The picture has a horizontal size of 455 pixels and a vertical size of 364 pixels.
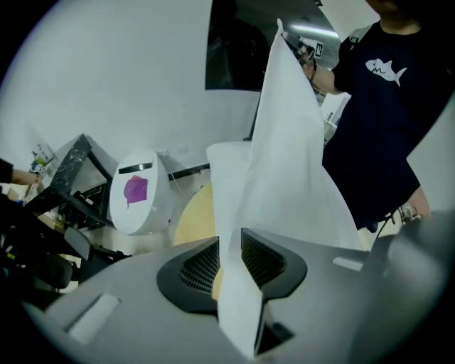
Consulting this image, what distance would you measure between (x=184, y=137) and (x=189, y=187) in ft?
1.828

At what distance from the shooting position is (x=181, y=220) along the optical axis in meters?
0.307

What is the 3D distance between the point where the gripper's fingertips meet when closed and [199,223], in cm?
23.9

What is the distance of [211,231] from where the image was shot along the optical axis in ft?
0.986

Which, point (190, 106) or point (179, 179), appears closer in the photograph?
point (190, 106)

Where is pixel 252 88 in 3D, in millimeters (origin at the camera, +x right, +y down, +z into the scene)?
(113, -441, 433)

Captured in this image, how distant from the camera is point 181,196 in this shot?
1.096m

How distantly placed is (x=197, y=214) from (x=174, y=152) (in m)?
0.848

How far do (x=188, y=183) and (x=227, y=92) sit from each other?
1.007 m

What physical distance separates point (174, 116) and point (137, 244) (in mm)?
1179

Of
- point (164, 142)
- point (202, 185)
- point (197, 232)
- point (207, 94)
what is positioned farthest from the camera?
point (202, 185)

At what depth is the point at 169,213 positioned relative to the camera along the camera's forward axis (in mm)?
867

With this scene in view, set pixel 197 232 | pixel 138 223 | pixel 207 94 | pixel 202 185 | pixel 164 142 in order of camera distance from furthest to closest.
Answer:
pixel 202 185
pixel 164 142
pixel 207 94
pixel 138 223
pixel 197 232

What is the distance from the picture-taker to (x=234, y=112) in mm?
927

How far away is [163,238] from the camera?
2.663ft

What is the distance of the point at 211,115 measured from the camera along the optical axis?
0.852m

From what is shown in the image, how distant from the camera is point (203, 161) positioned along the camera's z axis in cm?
120.1

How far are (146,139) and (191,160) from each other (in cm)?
48.8

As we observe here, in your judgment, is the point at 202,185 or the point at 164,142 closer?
the point at 164,142

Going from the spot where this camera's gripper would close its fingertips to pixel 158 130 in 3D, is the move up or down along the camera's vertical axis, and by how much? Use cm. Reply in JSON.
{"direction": "up", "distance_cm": 43.9}

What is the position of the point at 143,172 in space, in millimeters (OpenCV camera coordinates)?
(-613, -41, 646)

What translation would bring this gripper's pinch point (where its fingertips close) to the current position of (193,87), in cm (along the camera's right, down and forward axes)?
(-27.1, -71.0, 50.6)

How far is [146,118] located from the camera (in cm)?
61.9

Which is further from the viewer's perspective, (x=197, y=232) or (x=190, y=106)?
(x=190, y=106)

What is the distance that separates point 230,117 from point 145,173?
2.846ft

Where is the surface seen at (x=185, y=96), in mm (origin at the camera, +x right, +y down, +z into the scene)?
(-321, -597, 648)
